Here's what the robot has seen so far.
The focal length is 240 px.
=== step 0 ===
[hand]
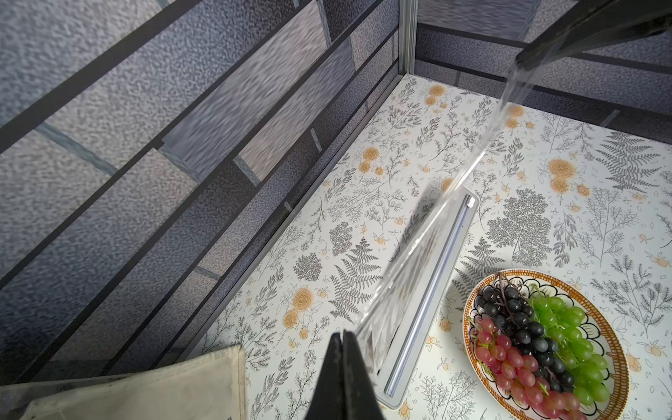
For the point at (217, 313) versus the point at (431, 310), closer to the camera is the point at (431, 310).
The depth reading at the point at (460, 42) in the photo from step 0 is 62.4 centimetres.
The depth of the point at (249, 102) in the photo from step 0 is 39.8 centimetres.
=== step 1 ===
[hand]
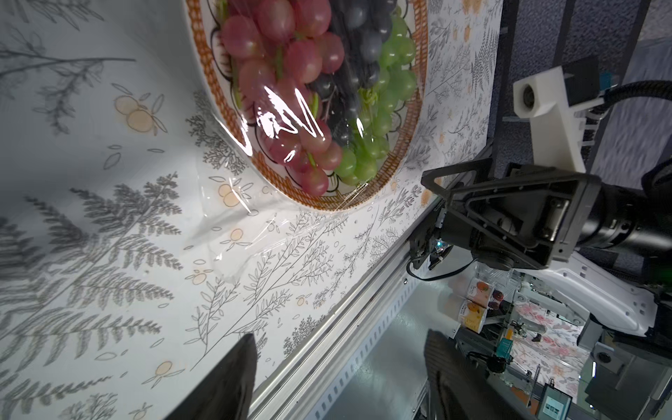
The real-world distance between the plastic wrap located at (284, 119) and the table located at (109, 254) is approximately 11.0 centimetres.
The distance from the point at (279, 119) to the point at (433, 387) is 13.2 centimetres.
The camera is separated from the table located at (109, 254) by 11.9 centimetres.
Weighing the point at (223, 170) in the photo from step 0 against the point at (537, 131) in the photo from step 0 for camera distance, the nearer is the point at (223, 170) in the photo from step 0.
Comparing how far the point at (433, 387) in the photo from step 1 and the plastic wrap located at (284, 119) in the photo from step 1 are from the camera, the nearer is the point at (433, 387) in the photo from step 1.
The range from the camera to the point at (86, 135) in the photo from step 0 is 25.5 centimetres.
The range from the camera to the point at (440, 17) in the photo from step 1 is 29.4 centimetres.
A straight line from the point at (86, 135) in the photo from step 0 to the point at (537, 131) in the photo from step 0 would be 78.6 centimetres long.
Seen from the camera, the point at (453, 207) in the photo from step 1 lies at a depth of 18.4 centimetres.
